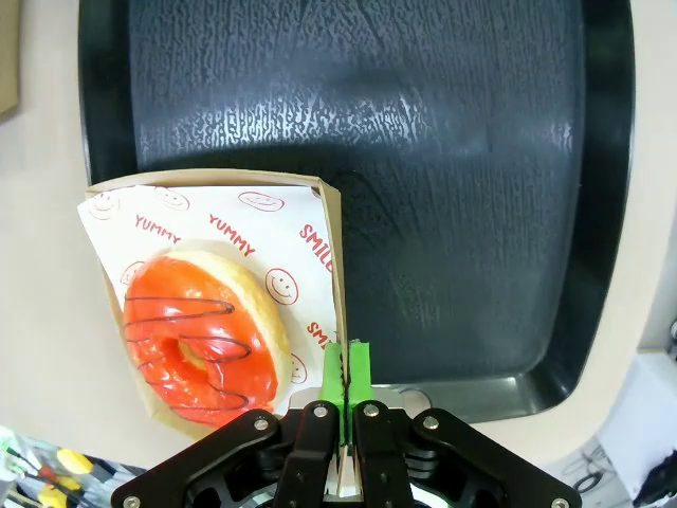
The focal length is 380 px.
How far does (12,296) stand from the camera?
0.761 feet

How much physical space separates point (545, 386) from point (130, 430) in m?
0.335

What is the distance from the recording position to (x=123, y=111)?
0.568 feet

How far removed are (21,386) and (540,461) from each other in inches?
20.01

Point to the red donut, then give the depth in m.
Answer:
[227,319], 0.151 m

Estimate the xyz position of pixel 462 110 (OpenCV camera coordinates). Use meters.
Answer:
(0.063, -0.078, 0.178)

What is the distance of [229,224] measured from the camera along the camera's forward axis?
0.147 m

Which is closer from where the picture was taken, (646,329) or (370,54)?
(370,54)

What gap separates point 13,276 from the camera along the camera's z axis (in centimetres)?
22.5

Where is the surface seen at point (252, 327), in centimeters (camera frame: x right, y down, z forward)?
(-3.5, 2.6, 15.2)

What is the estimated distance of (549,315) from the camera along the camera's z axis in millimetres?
225

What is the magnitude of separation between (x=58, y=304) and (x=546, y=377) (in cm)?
35.8

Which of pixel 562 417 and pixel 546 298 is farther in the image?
pixel 562 417

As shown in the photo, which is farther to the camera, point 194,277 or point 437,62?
point 437,62

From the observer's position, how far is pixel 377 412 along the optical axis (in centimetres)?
9.9

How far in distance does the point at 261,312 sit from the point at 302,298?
0.017 metres

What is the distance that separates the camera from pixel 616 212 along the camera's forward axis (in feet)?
0.571

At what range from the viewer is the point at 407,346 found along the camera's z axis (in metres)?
0.232
